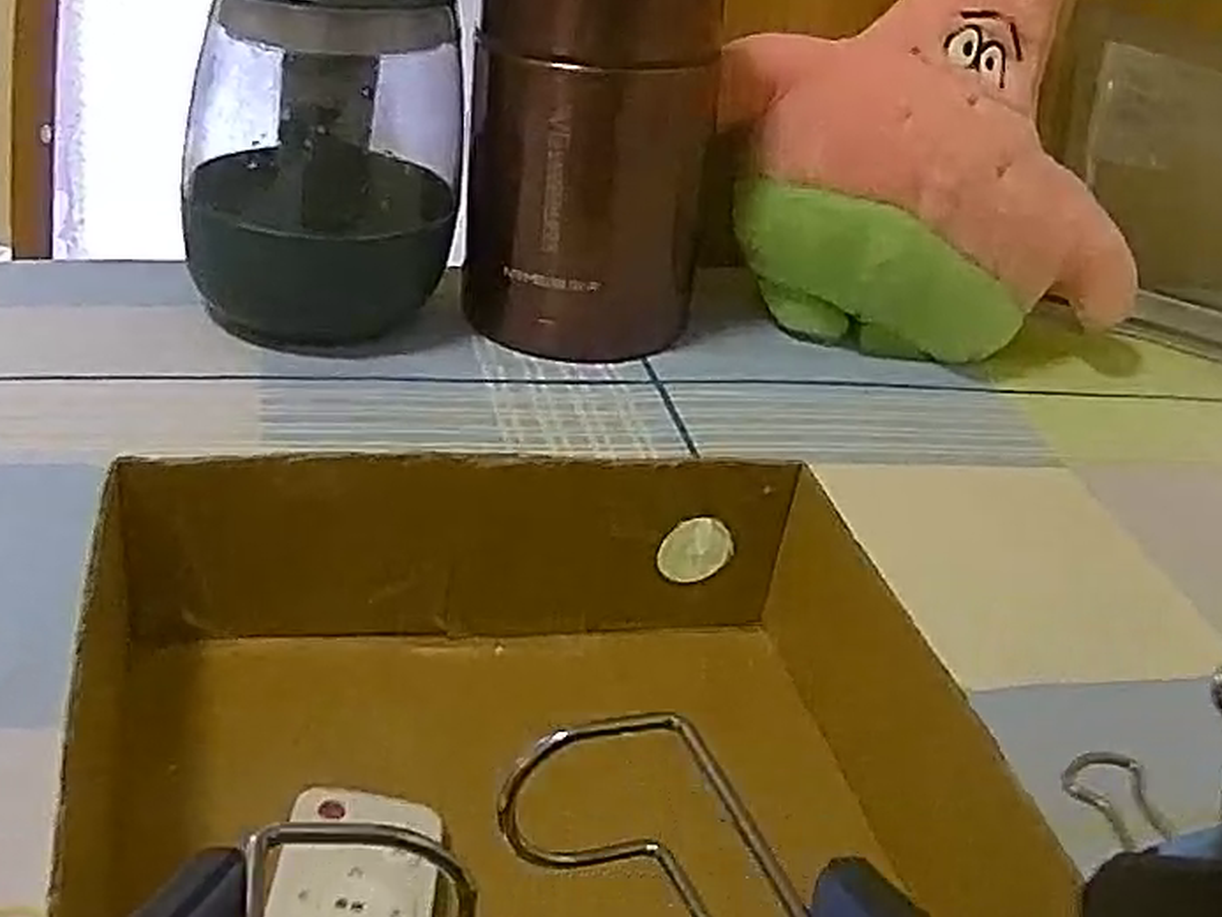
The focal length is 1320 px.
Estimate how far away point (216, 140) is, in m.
0.537
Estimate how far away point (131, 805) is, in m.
0.322
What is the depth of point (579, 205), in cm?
55.7
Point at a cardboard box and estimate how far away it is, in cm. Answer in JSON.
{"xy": [288, 621], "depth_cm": 39.3}
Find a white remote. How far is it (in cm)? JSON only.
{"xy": [335, 900], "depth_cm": 29.8}
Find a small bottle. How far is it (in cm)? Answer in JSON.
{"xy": [600, 16], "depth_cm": 51.9}
